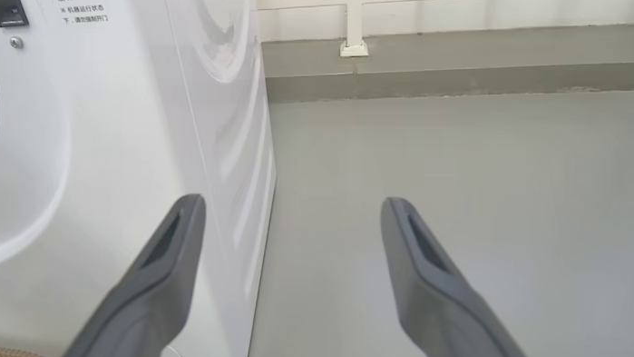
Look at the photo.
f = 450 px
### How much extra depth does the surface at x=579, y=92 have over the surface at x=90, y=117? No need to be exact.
686 mm.

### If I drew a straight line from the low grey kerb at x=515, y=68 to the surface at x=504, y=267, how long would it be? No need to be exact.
514 mm.

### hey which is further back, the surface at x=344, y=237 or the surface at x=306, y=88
The surface at x=306, y=88.

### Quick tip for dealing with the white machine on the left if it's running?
Don't force the door open

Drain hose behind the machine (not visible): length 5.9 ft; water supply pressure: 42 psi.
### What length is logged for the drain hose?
5.9 ft

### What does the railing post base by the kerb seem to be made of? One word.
Metal

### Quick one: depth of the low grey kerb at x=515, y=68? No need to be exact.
963 mm.

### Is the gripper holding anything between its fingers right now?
No, the space between the fingers is empty.

